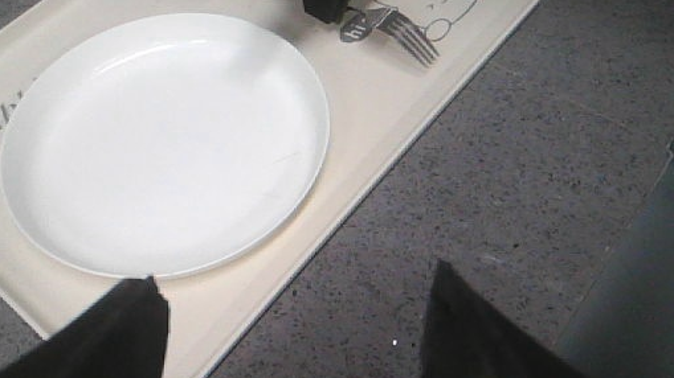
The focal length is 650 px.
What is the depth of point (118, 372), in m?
0.096
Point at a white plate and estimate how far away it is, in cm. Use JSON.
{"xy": [163, 147], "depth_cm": 37.8}
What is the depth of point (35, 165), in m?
0.372
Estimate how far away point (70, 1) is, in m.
0.456
